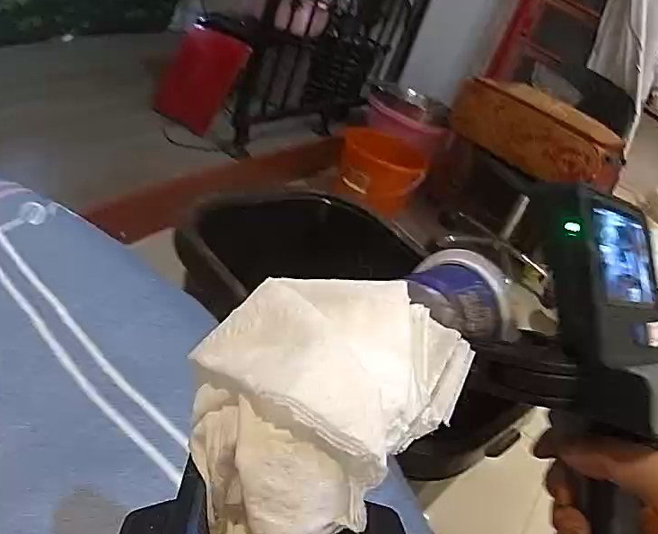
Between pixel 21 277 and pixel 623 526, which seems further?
pixel 21 277

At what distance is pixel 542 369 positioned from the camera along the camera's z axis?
0.209 metres

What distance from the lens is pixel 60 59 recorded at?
1.887 metres

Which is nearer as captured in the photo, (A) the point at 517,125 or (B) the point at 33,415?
(B) the point at 33,415

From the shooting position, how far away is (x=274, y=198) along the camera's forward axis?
0.490 metres

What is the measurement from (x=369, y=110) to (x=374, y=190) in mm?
488

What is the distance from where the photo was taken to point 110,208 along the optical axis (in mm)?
1209

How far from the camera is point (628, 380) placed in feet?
0.596

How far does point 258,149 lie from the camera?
166.8 centimetres

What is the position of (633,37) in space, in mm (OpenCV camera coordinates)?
(996, -757, 1482)

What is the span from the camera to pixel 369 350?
9.6 centimetres

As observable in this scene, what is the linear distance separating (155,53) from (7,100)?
90.1cm

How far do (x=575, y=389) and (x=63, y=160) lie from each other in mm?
1384

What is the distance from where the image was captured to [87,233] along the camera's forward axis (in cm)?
29.1

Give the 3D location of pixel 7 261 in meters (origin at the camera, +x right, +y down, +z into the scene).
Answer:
(-0.165, -0.006, 0.251)

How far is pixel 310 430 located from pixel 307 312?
23 millimetres

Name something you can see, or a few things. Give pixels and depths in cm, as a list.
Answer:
- crumpled white tissue (315, 403): 8.7 cm
- orange cuff (655, 515): 18.4 cm
- cup (468, 295): 29.7 cm

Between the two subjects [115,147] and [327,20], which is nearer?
[115,147]
